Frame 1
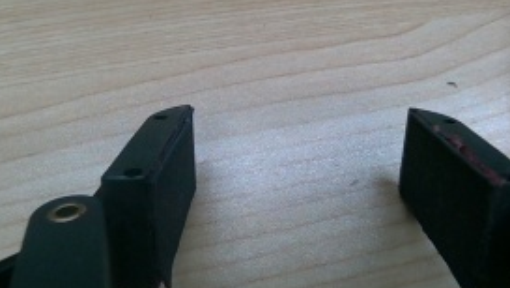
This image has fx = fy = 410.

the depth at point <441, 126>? Close to 8.3 cm.
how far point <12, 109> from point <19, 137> That's roughly 1.1 cm.
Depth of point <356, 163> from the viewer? It's about 11.3 cm away.
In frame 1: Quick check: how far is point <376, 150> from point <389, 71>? My estimate is 2.8 cm.
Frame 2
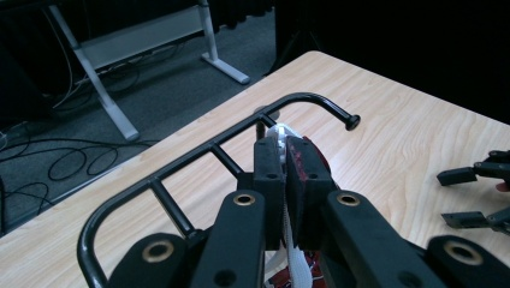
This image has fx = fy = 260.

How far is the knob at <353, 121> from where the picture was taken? It's about 18.7 cm away.
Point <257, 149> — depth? The depth is 10.3 cm.
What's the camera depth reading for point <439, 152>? 39.9 cm.
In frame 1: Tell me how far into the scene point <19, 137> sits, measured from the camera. The depth is 11.6 cm.
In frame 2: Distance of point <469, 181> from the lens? The camera is 33.9 cm from point <469, 181>.
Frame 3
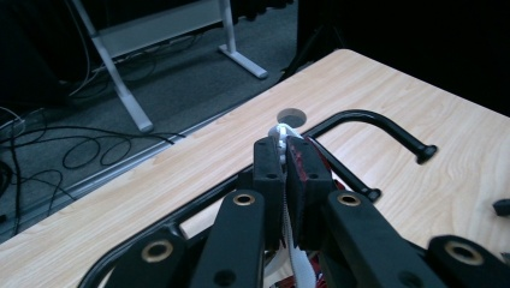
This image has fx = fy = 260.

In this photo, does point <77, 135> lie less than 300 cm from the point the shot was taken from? yes
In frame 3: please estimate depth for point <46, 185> The camera is 116.5 cm from point <46, 185>.
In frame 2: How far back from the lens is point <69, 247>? Estimated at 33.1 cm.
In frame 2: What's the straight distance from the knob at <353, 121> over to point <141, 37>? Approximately 156.8 cm.
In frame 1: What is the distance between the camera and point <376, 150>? I'd say 11.4 cm.
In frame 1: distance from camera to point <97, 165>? It's roughly 11.3 cm from the lens.
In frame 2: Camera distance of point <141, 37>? Depth: 145.8 cm.
